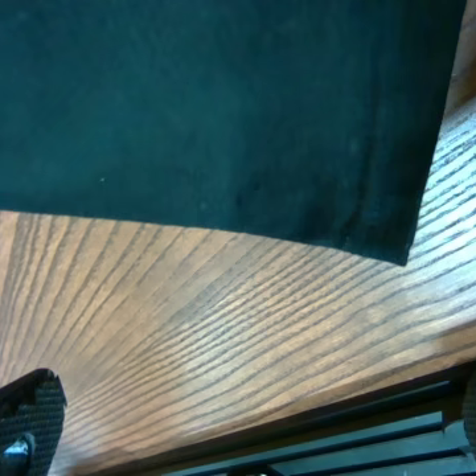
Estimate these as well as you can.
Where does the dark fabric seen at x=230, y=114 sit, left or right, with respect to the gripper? left
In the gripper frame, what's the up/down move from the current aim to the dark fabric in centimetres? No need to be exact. up 5
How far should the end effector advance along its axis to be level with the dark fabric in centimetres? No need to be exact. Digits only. 7
